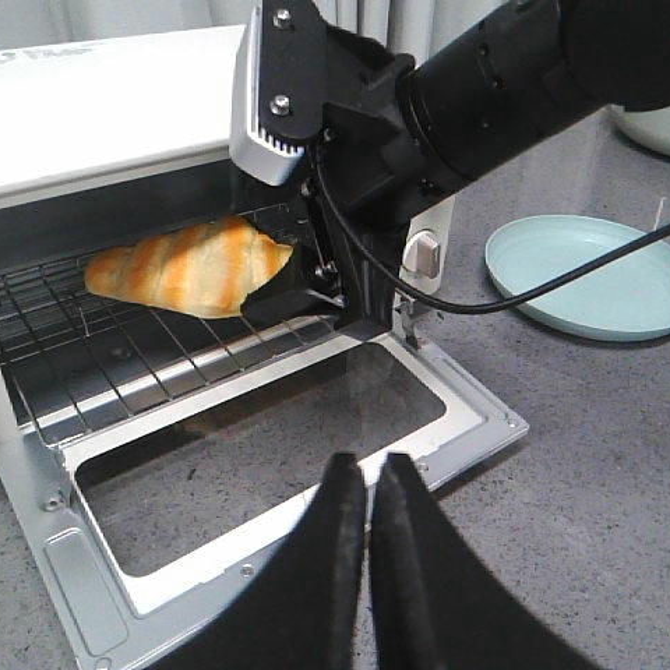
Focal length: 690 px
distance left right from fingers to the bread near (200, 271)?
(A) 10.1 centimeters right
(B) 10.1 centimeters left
(B)
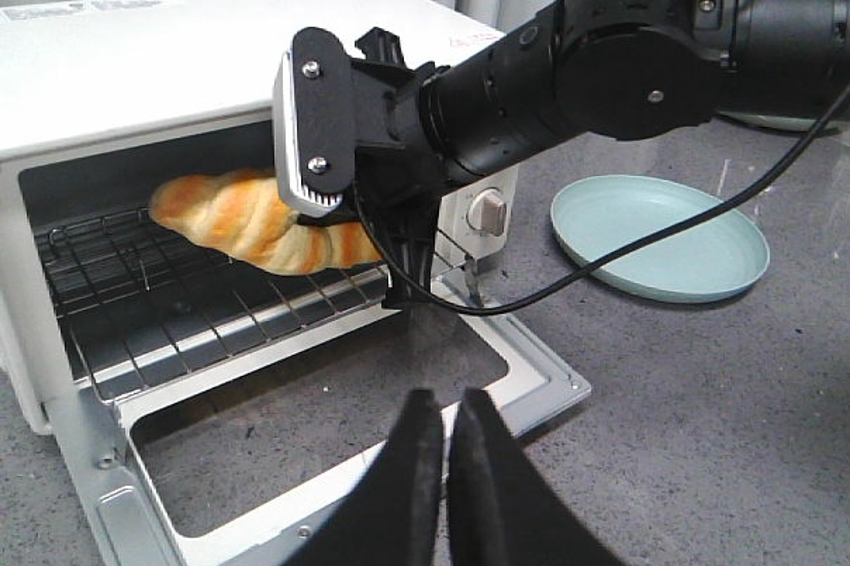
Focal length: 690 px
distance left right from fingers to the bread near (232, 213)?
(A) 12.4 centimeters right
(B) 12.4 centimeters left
(B)
